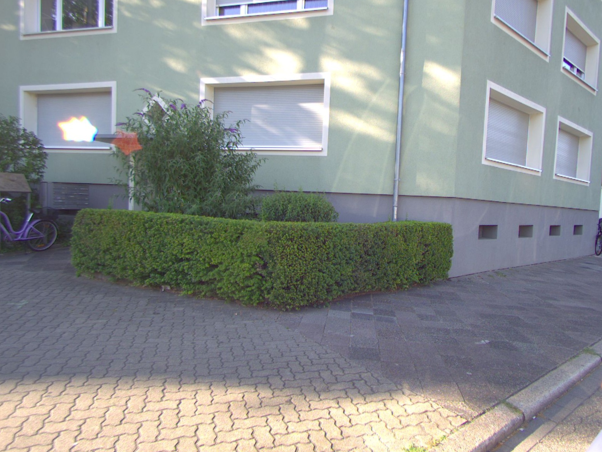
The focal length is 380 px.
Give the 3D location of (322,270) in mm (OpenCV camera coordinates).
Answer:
(295, 577, 5204)

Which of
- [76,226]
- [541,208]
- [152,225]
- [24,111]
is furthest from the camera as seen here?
[24,111]

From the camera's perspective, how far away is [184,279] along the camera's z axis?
531 cm

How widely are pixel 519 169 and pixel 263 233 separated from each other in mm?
7237

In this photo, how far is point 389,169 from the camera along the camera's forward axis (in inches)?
308

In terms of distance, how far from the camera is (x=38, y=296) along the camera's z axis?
504 centimetres

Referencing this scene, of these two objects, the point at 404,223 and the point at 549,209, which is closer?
the point at 404,223

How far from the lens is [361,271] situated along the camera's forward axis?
221 inches

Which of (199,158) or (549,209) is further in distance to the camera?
(549,209)

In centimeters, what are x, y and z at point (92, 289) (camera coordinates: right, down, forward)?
(-289, 84, 549)

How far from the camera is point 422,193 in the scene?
25.1 ft

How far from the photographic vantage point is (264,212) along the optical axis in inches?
247

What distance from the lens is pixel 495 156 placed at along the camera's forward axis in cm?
900

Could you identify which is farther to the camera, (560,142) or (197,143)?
(560,142)

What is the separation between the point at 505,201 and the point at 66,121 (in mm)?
11609

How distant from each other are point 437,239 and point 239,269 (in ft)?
12.3

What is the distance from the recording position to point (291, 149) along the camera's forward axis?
849 cm

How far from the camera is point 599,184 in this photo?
12.7 meters

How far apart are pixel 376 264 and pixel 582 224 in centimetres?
1031

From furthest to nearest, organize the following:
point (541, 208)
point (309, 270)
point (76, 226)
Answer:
point (541, 208)
point (76, 226)
point (309, 270)

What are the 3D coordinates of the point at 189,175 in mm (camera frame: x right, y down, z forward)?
(-1783, -772, 6234)

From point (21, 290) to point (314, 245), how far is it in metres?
3.92

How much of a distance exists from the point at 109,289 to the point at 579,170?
14.1m
